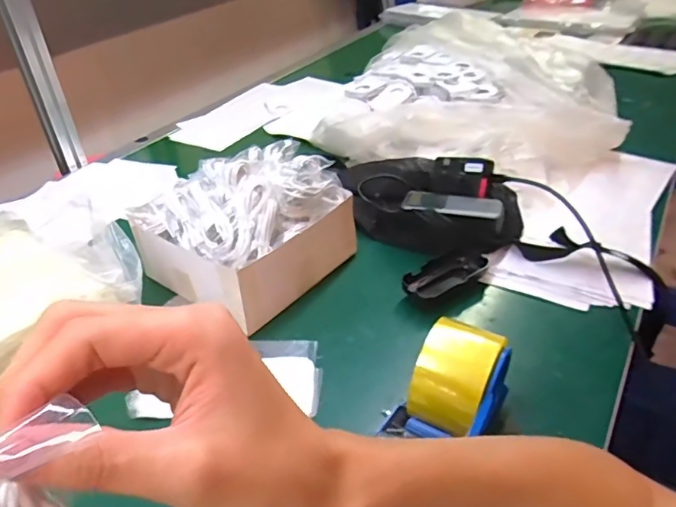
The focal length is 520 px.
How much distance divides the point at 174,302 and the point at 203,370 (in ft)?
1.632

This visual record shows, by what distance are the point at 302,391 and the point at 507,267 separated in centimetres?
30.7

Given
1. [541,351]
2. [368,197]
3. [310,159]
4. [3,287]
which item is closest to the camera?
[3,287]

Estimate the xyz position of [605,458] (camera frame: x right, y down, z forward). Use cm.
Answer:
(16.9, 13.0, 33.3)

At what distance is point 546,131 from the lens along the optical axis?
2.795ft

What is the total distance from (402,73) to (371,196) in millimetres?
411

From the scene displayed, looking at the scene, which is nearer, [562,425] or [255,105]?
[562,425]

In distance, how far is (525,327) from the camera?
591 millimetres

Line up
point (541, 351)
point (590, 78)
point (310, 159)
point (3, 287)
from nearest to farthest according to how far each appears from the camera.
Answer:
point (3, 287), point (541, 351), point (310, 159), point (590, 78)

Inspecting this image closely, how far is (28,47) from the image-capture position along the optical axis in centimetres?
83.5

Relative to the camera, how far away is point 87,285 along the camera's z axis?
502mm

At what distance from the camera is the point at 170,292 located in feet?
2.181

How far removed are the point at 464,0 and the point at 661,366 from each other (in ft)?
4.992

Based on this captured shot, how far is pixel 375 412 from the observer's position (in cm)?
50.1

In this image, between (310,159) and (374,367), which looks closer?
(374,367)

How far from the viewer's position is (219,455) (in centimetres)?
16.6

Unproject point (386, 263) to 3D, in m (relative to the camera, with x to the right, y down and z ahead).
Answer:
(0.063, 0.014, 0.684)

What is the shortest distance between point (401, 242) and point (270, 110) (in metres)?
0.579

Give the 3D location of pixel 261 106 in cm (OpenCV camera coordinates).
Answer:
(-17.2, -32.4, 116.8)

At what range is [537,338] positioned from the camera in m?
0.576

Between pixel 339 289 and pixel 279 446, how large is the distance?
1.539 ft

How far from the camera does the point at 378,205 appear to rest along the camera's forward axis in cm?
75.1

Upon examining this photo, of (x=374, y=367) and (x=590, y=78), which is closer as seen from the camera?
(x=374, y=367)
